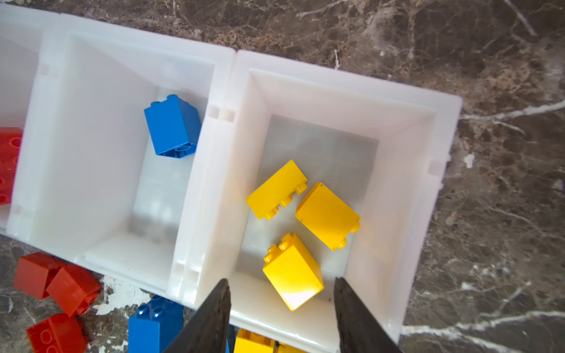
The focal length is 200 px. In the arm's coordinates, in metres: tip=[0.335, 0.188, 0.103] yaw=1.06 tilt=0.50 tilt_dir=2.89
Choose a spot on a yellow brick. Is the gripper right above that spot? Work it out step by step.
Yellow brick: pixel (291, 269)
Where the gripper would land: (289, 247)
Gap right in the picture ≈ 0.001 m
Gap up in the picture ≈ -0.017 m
Picture right, in the arm's axes = (cos(yaw), sin(yaw)) = (cos(1.06), sin(1.06)) = (0.489, 0.872)
Picture up, in the arm's axes = (-sin(yaw), cos(yaw)) = (-0.872, 0.489)
Move = gap right * picture right + gap up * picture up = 0.001 * (0.489, 0.872) + (-0.017) * (-0.872, 0.489) = (0.015, -0.007) m
New position = tip + move = (0.335, 0.188) + (0.015, -0.007) = (0.350, 0.181) m
Distance to move = sqrt(0.015^2 + (-0.007)^2) = 0.017 m
Lined up (within 0.02 m)? 0.017 < 0.02, so yes
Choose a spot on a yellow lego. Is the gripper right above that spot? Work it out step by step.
Yellow lego: pixel (273, 194)
Where the gripper would land: (289, 247)
Gap right in the picture ≈ -0.012 m
Gap up in the picture ≈ 0.038 m
Picture right, in the arm's axes = (cos(yaw), sin(yaw)) = (cos(1.06), sin(1.06)) = (0.489, 0.872)
Picture up, in the arm's axes = (-sin(yaw), cos(yaw)) = (-0.872, 0.489)
Move = gap right * picture right + gap up * picture up = -0.012 * (0.489, 0.872) + 0.038 * (-0.872, 0.489) = (-0.039, 0.008) m
New position = tip + move = (0.335, 0.188) + (-0.039, 0.008) = (0.296, 0.196) m
Distance to move = sqrt((-0.039)^2 + 0.008^2) = 0.040 m
Lined up (within 0.02 m)? 0.040 >= 0.02, so no
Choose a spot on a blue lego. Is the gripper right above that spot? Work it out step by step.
Blue lego: pixel (171, 116)
Where the gripper would land: (289, 247)
Gap right in the picture ≈ -0.097 m
Gap up in the picture ≈ 0.098 m
Picture right, in the arm's axes = (cos(yaw), sin(yaw)) = (cos(1.06), sin(1.06)) = (0.489, 0.872)
Picture up, in the arm's axes = (-sin(yaw), cos(yaw)) = (-0.872, 0.489)
Move = gap right * picture right + gap up * picture up = -0.097 * (0.489, 0.872) + 0.098 * (-0.872, 0.489) = (-0.133, -0.037) m
New position = tip + move = (0.335, 0.188) + (-0.133, -0.037) = (0.202, 0.151) m
Distance to move = sqrt((-0.133)^2 + (-0.037)^2) = 0.138 m
Lined up (within 0.02 m)? 0.138 >= 0.02, so no
